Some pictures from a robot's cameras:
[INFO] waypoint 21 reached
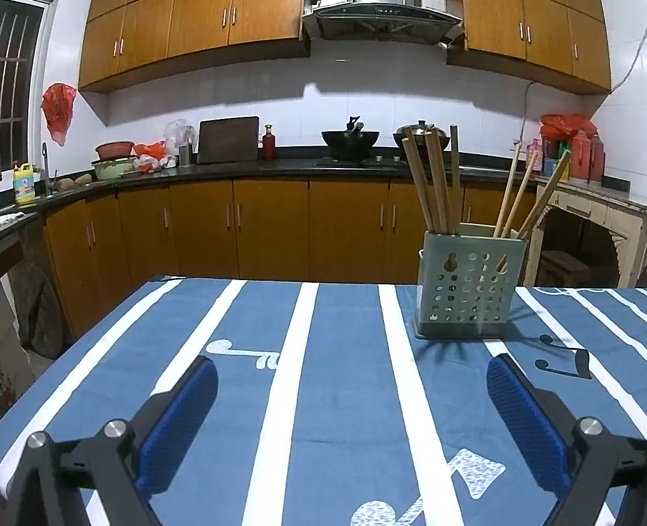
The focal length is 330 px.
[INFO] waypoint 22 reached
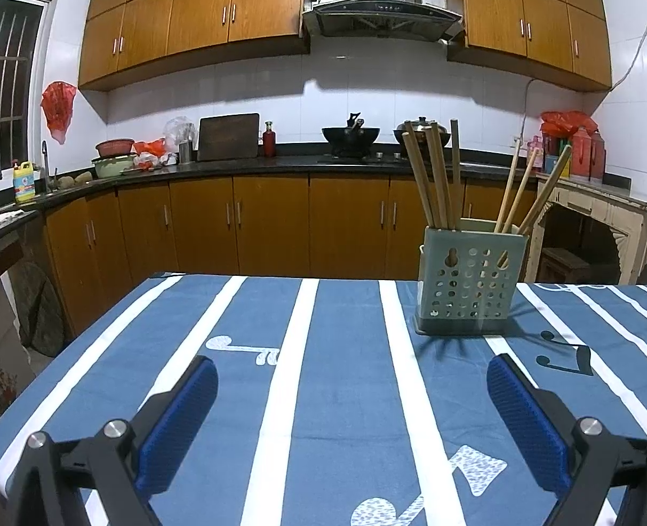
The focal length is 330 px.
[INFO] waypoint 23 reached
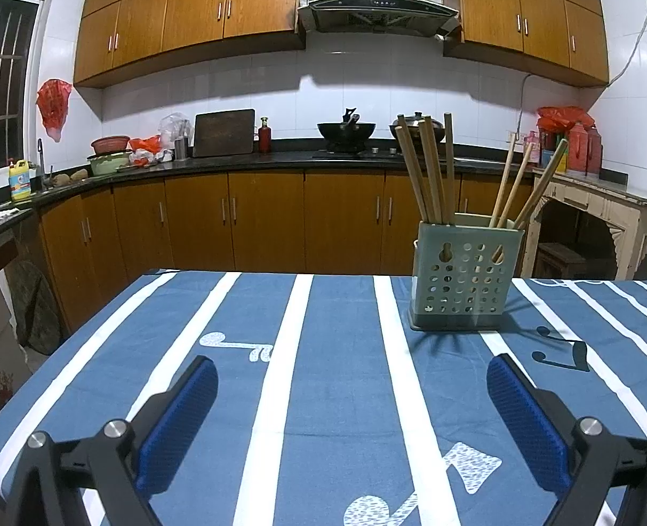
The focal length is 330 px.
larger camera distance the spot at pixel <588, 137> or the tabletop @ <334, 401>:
the spot at pixel <588, 137>
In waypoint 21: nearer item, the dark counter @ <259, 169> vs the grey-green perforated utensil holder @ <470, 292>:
the grey-green perforated utensil holder
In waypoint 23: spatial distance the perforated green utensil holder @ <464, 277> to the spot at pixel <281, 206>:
4 ft
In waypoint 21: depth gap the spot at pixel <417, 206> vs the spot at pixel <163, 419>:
5 ft
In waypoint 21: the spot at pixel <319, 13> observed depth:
4 ft
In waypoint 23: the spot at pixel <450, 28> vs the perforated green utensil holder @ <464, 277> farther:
the spot at pixel <450, 28>
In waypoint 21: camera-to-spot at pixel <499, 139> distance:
6 ft
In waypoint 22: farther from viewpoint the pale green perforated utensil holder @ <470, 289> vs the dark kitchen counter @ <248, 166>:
the dark kitchen counter
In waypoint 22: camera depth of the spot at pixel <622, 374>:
1 ft
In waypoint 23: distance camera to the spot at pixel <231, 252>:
6 ft
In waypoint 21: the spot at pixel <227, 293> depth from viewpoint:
2 ft
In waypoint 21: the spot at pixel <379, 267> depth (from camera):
5 ft
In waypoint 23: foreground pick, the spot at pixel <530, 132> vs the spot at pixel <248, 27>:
the spot at pixel <248, 27>
